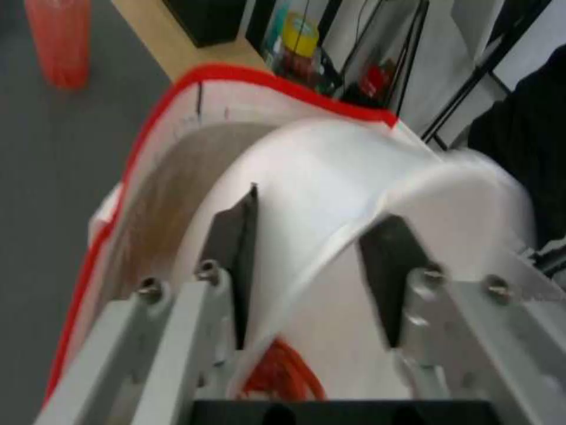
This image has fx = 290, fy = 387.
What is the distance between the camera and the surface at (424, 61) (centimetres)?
Approximately 240.3 centimetres
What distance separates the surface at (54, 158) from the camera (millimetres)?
Approximately 392 millimetres
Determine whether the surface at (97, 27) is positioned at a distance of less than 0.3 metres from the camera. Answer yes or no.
No
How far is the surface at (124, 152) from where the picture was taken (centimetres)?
Approximately 44.1 centimetres
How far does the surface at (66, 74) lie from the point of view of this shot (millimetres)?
Approximately 423 millimetres
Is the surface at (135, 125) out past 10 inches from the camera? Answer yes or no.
Yes
